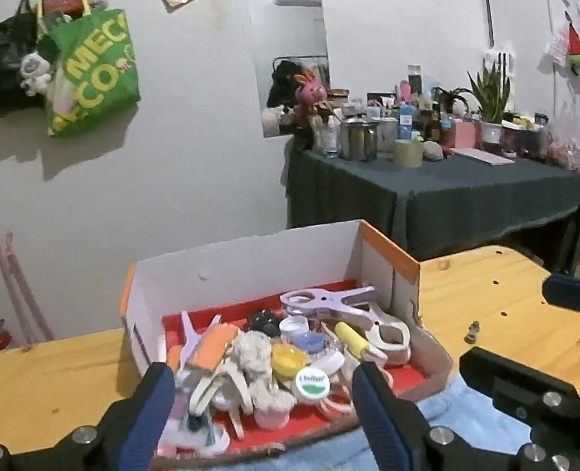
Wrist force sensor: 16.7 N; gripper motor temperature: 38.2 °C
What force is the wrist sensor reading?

The wrist force sensor reads 16.7 N.

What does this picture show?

An open box full of assorted small items, including scissors, sits on a wooden table in front of black gripper fingers, with a cluttered dark-covered table and a hanging green bag behind it.

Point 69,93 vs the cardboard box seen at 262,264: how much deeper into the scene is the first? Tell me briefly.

Around 0.436 meters, I think.

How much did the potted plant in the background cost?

Can't tell from a photo.

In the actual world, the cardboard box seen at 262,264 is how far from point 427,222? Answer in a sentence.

They're about 0.529 meters apart.

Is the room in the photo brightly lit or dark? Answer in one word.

Bright

